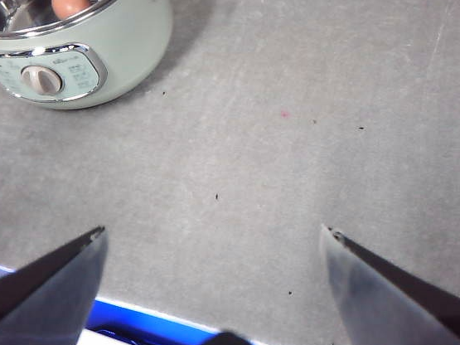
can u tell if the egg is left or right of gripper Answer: Left.
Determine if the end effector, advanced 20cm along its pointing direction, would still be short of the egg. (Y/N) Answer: Y.
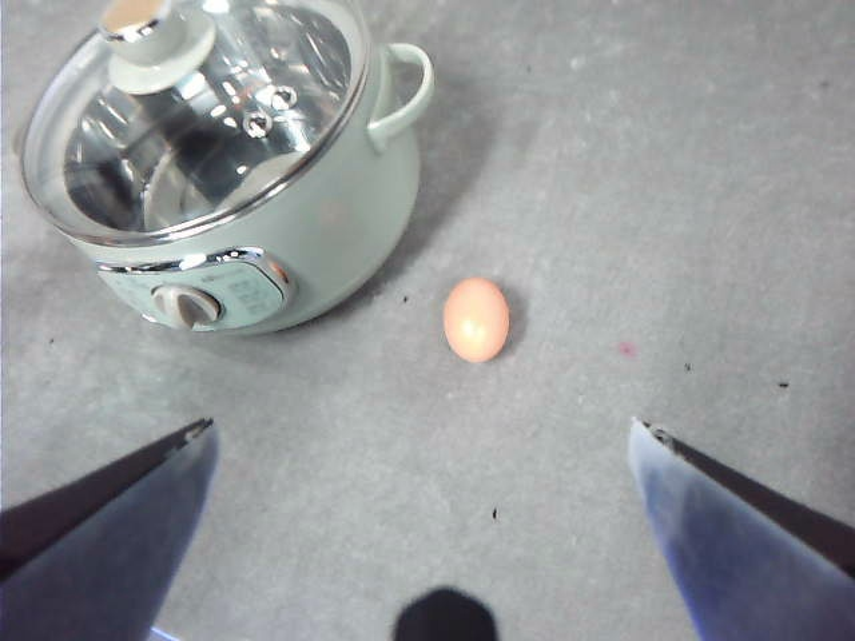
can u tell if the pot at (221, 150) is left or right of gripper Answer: Left.
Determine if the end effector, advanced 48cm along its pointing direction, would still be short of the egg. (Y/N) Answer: N.
